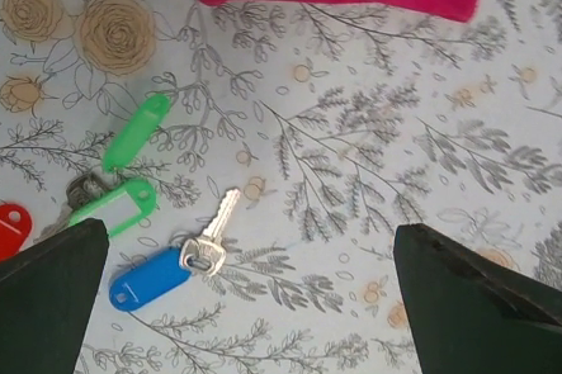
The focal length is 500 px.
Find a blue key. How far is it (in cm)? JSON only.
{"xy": [160, 275], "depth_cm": 27.1}
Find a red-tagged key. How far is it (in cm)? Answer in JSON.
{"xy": [5, 228], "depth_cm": 25.5}
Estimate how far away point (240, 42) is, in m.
0.26
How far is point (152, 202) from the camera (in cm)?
26.3
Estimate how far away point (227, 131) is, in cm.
26.4
